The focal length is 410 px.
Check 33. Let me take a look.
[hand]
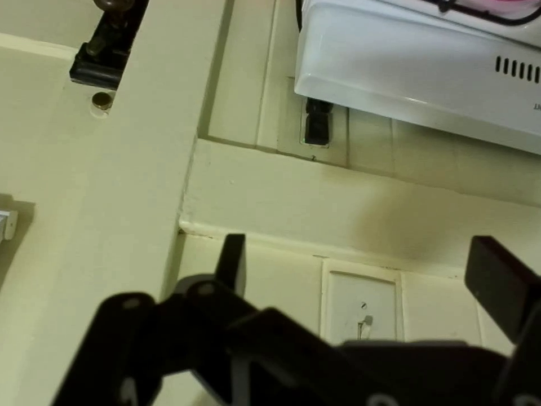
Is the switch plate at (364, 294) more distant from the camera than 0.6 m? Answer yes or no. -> No.
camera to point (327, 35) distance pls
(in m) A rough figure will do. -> I'd say 0.44 m.
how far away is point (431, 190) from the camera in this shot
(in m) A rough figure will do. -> Roughly 0.46 m from the viewpoint.
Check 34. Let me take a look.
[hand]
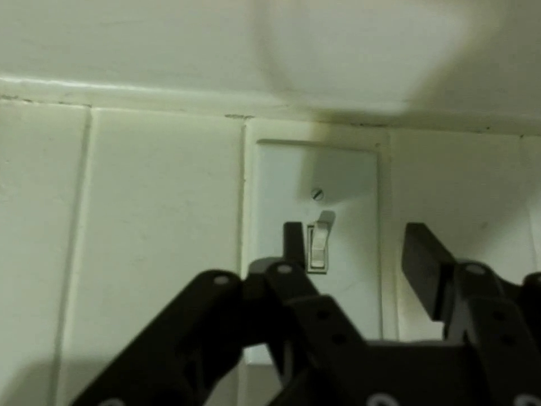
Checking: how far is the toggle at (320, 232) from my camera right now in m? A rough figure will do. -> Close to 0.22 m.
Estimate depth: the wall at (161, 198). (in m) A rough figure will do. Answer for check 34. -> I'd estimate 0.22 m.
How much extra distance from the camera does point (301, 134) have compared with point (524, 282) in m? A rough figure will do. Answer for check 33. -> Something like 0.35 m.
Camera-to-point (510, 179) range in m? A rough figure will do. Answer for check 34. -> Point (510, 179) sits about 0.24 m away.
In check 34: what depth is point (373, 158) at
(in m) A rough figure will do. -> Close to 0.23 m.
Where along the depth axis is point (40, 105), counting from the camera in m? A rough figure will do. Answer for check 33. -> It's about 0.55 m away.
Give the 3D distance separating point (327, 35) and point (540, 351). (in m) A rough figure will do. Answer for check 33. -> Close to 0.42 m.
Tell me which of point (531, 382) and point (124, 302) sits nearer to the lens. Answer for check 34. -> That would be point (531, 382).
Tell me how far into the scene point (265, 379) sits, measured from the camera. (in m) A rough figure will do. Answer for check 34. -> That's 0.20 m.
